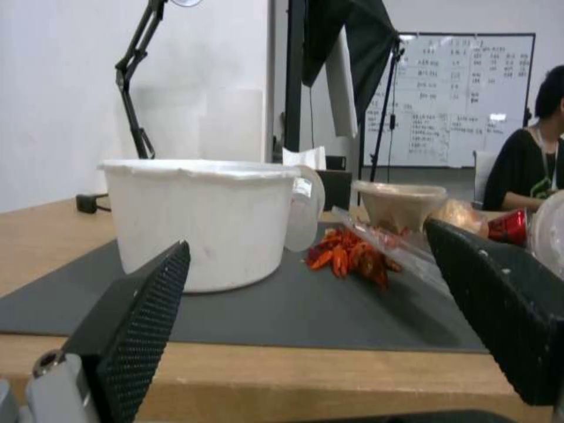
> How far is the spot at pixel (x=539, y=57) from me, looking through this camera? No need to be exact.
2.5 m.
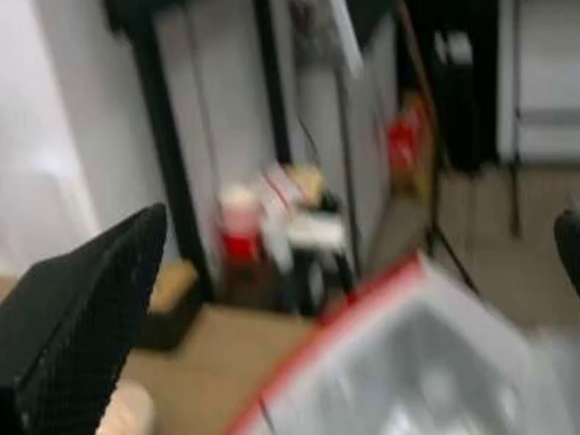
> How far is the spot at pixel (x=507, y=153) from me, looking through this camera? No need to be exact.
2.6 m.
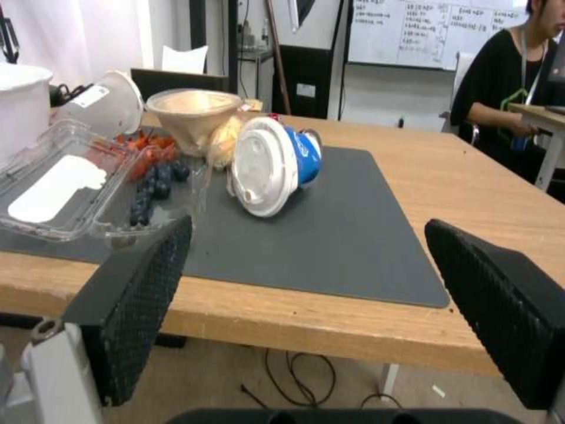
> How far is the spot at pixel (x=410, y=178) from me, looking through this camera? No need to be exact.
0.5 m.
